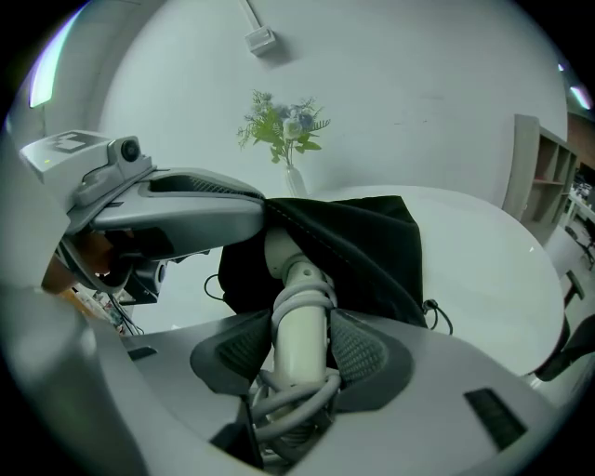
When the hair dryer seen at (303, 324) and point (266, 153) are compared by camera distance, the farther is point (266, 153).
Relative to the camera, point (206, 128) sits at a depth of 43 cm.
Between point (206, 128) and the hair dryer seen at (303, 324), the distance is 73 cm.
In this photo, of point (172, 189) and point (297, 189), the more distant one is point (297, 189).
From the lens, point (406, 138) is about 35 cm away.
